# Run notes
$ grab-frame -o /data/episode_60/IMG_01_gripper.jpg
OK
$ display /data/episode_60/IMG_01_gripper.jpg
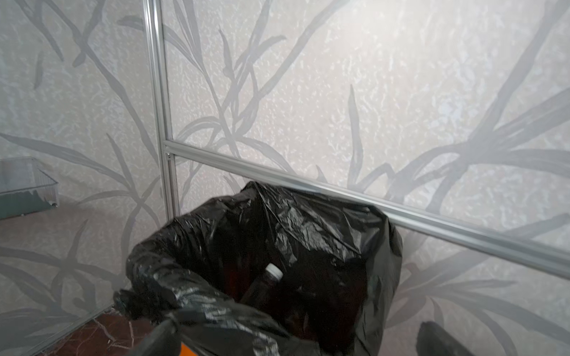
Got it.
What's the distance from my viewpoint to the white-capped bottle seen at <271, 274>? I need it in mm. 505
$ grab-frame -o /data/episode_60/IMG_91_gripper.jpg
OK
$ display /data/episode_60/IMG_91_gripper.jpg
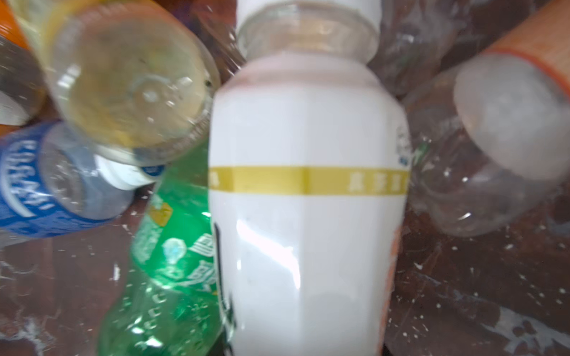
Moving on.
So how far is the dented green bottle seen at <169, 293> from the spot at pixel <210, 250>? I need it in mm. 25
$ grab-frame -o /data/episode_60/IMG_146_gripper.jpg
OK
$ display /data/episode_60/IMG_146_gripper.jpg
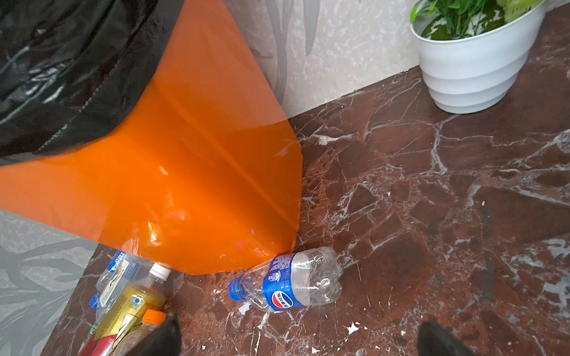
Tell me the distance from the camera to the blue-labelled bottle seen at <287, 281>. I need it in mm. 273
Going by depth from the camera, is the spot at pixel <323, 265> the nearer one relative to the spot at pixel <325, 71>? Yes.
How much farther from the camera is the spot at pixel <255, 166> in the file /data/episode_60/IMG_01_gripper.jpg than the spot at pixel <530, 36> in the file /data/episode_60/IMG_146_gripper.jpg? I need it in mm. 364
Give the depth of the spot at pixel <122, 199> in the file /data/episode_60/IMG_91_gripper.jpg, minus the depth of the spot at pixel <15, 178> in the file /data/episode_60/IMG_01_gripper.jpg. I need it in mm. -363
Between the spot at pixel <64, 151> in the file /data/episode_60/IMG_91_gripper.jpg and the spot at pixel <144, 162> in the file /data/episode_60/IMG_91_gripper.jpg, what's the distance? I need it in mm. 56
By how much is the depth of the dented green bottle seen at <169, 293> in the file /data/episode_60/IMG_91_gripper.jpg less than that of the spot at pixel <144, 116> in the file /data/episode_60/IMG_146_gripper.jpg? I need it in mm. 75
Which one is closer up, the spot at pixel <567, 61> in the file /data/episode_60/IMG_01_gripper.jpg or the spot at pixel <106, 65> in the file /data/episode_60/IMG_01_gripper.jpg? spot at pixel <567, 61> in the file /data/episode_60/IMG_01_gripper.jpg
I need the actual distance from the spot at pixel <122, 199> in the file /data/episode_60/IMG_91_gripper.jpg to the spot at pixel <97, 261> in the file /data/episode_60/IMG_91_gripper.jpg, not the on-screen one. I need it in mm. 70
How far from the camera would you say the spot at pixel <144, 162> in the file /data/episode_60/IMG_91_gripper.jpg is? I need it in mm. 119
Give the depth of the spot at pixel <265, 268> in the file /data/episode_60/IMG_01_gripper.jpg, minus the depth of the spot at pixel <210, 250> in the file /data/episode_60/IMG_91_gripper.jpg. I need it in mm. 414
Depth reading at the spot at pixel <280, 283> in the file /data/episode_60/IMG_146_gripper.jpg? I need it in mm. 277
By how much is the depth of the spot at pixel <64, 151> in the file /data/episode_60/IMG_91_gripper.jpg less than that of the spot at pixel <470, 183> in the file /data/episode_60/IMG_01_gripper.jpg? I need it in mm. 264
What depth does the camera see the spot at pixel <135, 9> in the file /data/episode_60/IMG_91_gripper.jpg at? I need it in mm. 94
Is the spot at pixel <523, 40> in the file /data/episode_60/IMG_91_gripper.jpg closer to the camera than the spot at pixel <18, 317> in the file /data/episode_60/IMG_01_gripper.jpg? Yes.
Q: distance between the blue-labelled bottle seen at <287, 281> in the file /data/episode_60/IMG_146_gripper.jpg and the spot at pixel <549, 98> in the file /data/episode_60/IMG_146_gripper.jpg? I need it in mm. 381
